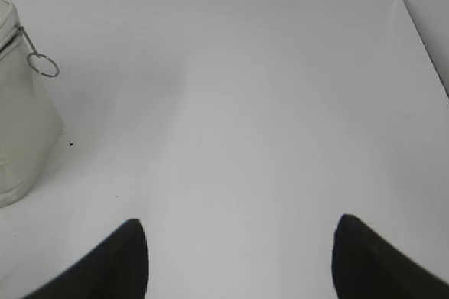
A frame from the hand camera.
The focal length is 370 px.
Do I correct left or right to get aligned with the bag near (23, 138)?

Confirmed: left.

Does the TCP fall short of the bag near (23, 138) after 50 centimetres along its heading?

no

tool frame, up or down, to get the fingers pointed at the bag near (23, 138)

Go down.

